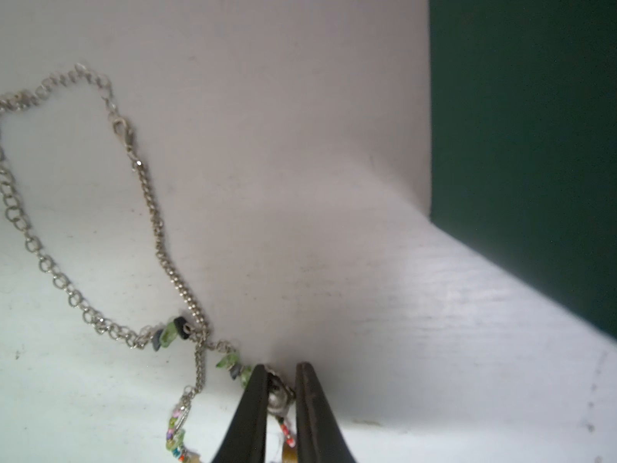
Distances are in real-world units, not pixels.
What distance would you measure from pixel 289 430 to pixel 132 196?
4.02 inches

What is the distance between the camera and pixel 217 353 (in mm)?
99

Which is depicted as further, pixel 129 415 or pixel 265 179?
pixel 129 415

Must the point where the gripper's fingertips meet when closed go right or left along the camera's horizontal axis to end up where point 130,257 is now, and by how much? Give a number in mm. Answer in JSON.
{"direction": "left", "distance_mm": 59}

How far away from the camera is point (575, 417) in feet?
0.294

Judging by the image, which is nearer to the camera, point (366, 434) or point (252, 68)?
point (252, 68)

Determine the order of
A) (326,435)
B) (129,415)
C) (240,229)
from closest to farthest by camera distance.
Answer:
(326,435), (240,229), (129,415)

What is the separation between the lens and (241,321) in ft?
0.312

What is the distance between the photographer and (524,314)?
0.276 ft

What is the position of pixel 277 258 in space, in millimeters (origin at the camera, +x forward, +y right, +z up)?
(88, -11, -9)

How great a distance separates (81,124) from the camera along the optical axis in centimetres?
8.3

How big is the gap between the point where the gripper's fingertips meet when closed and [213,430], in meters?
0.046

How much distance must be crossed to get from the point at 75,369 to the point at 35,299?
3.5 cm

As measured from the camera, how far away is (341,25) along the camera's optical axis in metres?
0.070

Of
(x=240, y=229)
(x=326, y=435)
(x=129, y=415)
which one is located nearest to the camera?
(x=326, y=435)

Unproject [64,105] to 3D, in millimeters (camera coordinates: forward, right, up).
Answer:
(82, -86, 41)

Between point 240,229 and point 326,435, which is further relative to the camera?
point 240,229

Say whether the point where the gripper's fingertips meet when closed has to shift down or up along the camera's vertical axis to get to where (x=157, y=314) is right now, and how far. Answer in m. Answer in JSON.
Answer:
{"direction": "up", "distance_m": 0.018}

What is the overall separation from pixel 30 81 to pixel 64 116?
0.65 inches

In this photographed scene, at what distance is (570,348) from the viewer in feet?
0.279

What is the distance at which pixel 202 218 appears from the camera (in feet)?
0.286

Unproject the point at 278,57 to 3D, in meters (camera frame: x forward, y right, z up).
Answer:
(0.073, -0.009, 0.047)

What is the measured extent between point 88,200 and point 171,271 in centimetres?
4.0

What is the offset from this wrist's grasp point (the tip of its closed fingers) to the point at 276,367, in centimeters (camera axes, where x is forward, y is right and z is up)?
(0.3, -0.3, 0.1)

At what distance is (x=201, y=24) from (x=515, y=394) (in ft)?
0.473

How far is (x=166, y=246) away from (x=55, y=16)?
0.257 ft

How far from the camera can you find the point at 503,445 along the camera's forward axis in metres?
0.095
